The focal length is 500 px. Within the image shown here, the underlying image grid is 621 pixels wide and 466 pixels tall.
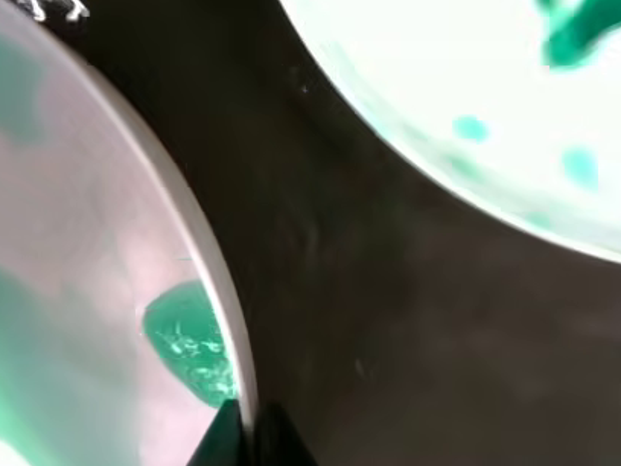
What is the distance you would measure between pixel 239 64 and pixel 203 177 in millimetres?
30

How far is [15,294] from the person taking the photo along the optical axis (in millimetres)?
129

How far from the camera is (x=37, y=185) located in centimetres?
11.9

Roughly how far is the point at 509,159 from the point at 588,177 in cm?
1.6

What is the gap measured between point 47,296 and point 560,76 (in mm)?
133

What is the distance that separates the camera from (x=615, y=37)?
0.351 ft

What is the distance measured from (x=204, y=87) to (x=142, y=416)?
8.7 centimetres

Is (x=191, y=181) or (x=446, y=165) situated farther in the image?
(x=191, y=181)

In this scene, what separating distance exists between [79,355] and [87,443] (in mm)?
25

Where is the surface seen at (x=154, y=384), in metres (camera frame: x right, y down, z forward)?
(-0.040, 0.039, 0.122)

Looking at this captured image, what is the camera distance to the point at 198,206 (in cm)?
13.0

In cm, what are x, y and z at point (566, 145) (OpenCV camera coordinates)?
(5.3, -1.8, 11.0)

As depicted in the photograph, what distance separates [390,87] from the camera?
11.1cm

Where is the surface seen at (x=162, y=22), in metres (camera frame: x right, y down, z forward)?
(-0.039, -0.056, 0.127)

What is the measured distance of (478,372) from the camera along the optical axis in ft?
0.410

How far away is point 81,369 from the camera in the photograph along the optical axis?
12.6 centimetres

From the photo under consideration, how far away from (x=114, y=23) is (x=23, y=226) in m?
0.060

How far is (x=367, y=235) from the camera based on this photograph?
12.5 centimetres

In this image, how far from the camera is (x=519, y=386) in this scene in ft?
0.407

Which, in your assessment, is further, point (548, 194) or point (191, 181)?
point (191, 181)

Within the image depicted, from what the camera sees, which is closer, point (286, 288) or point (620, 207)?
point (620, 207)
